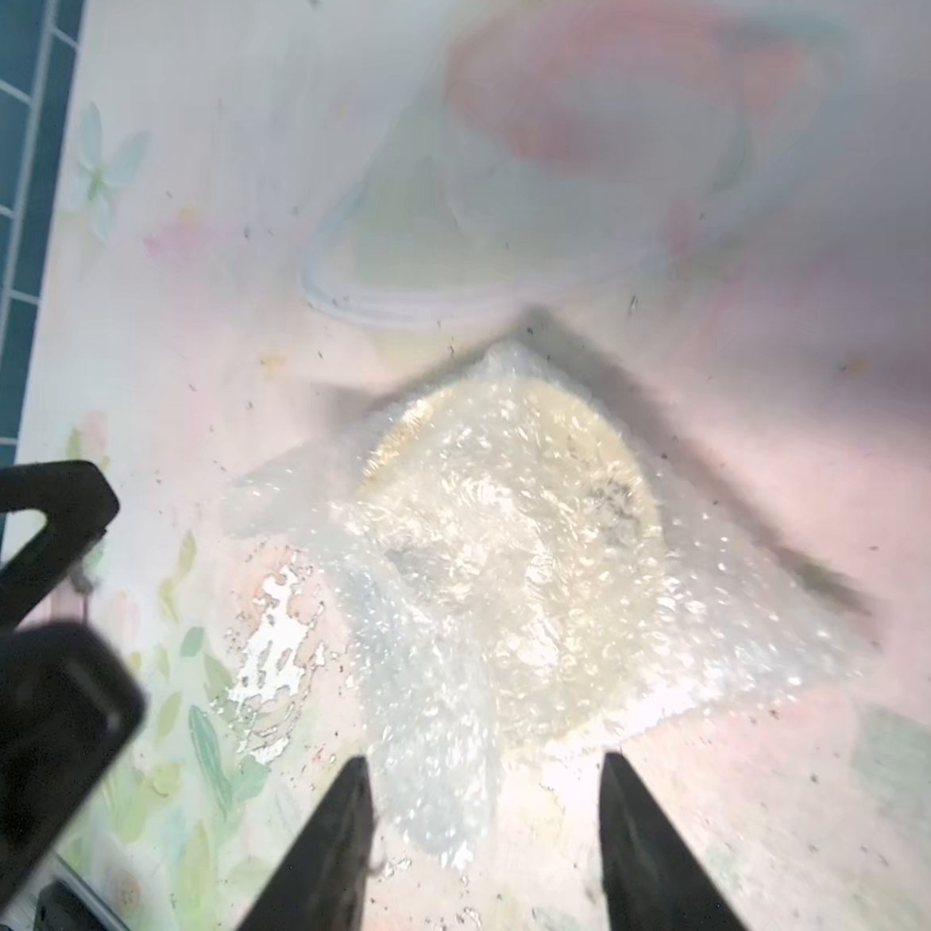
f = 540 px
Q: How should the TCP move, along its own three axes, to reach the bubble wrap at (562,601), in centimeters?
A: 3.7 right, 6.5 down, 12.0 forward
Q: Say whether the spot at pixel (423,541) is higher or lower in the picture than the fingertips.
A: Higher
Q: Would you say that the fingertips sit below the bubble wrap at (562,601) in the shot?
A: Yes
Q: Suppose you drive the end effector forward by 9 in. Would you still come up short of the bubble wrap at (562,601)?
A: No
